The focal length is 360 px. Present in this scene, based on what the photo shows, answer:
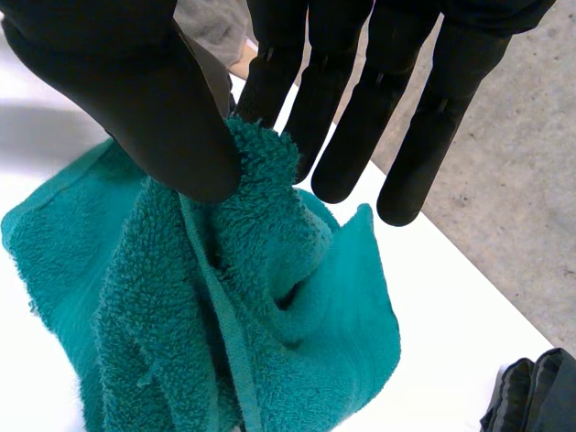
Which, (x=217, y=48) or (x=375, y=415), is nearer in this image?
(x=375, y=415)

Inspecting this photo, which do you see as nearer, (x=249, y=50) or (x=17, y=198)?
(x=17, y=198)

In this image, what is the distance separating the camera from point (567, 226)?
595 millimetres

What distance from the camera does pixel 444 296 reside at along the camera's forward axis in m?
0.53

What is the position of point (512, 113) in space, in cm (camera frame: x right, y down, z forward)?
(38.6, -17.7, 61.7)

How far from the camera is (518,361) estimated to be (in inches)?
16.94

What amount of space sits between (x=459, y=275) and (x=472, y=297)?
4.3 cm

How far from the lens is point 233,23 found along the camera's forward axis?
27.84 inches

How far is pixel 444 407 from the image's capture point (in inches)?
14.34

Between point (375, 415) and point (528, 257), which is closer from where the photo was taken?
point (375, 415)

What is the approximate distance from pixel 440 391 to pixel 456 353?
0.08 metres

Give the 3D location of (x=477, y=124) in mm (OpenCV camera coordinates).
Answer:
(345, -168, 654)

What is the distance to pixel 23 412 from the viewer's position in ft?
0.64

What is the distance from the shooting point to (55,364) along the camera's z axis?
213mm

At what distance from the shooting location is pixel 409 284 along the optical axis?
0.49 m

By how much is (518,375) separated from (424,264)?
190 mm

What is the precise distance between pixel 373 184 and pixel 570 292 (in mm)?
377

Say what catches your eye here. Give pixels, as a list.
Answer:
- towel [224,316]
